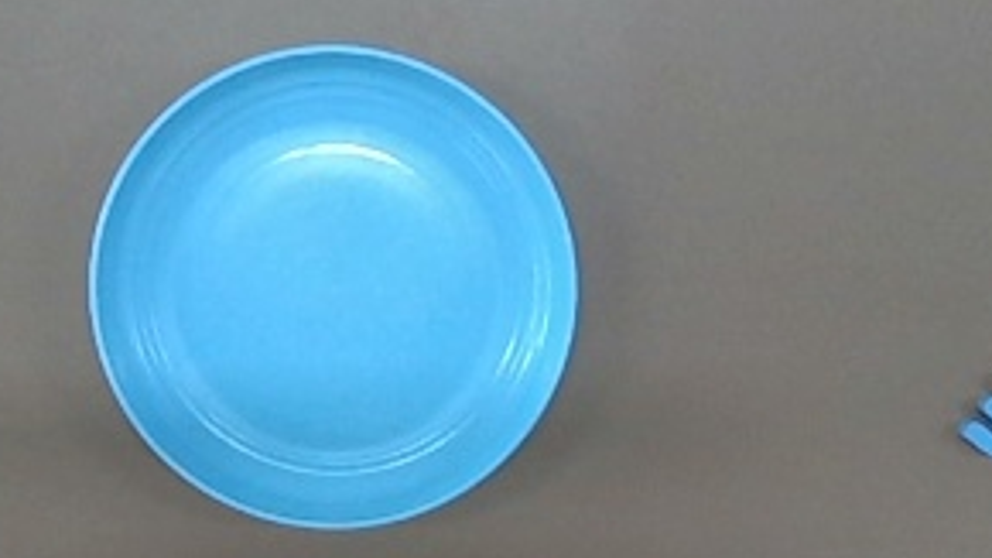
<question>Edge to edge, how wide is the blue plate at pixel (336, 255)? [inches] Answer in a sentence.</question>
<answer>The breadth of the blue plate at pixel (336, 255) is about 7.7 in.</answer>
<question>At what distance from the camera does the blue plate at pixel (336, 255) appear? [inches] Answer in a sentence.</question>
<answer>Seen from the camera, the blue plate at pixel (336, 255) lies at a depth of 21.8 in.</answer>
